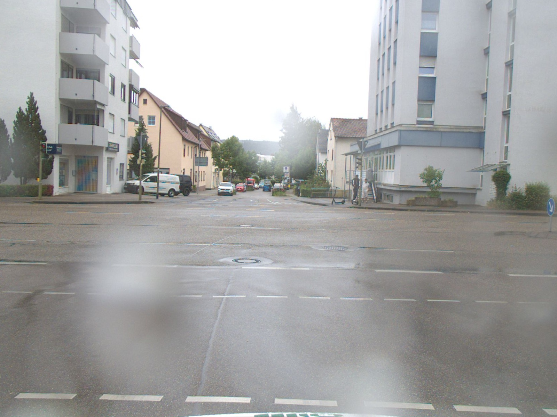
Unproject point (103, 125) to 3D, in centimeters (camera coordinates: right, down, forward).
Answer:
(-1233, -560, 3935)

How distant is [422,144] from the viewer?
123 feet

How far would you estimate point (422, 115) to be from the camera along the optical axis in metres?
37.8

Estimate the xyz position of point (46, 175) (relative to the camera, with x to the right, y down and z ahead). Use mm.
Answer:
(-13807, -1859, 33178)

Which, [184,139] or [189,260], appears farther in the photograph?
[184,139]

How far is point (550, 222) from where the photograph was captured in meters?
24.6

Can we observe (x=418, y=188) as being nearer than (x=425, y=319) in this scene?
No

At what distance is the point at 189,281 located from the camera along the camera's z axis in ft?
35.1

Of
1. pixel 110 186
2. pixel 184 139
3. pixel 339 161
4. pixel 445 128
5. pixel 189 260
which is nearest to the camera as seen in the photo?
pixel 189 260

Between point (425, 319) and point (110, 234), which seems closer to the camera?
point (425, 319)

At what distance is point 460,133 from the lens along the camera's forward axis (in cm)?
3736

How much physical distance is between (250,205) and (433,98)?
579 inches

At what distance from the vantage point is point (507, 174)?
31.4m

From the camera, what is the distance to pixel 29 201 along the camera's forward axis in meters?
30.2

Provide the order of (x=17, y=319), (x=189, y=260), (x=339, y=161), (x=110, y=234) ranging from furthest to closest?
(x=339, y=161), (x=110, y=234), (x=189, y=260), (x=17, y=319)

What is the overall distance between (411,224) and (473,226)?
2424 mm

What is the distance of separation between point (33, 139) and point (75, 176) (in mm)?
6311

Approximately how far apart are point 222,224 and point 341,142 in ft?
180

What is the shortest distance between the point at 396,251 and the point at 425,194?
23.2m

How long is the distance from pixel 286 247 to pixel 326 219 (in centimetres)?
841

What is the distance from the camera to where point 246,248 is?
15.5 m

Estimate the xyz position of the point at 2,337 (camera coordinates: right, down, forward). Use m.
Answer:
(-3.19, 1.42, 6.46)

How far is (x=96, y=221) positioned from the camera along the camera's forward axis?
21.7m
